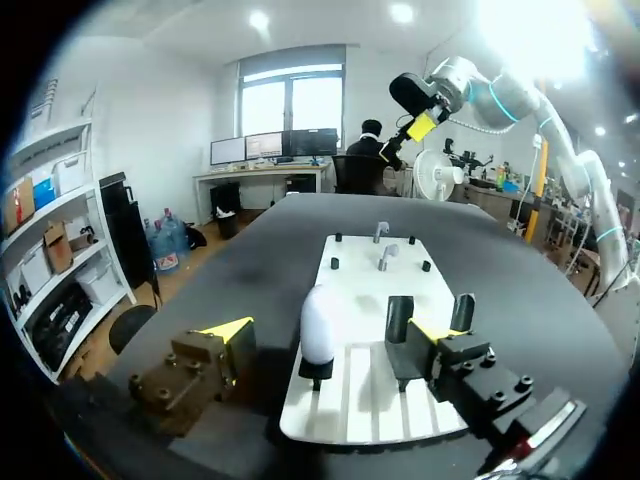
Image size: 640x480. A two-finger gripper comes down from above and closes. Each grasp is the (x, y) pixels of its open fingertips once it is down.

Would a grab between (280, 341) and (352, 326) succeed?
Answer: Yes

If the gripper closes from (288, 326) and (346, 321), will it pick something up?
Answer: Yes

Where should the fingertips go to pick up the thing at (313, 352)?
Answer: [[287, 338], [353, 344]]

